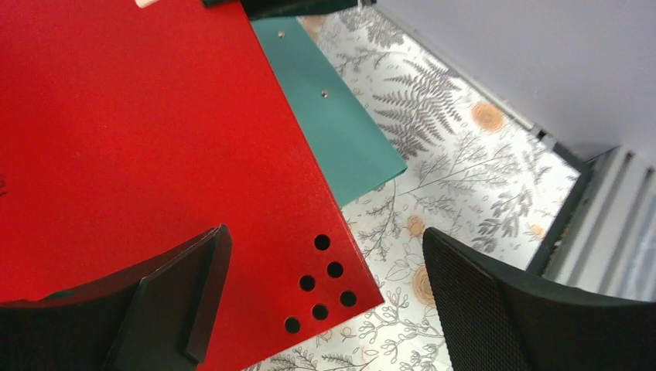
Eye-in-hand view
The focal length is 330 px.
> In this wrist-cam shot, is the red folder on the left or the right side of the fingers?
left
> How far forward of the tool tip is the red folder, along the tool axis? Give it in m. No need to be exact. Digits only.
0.04
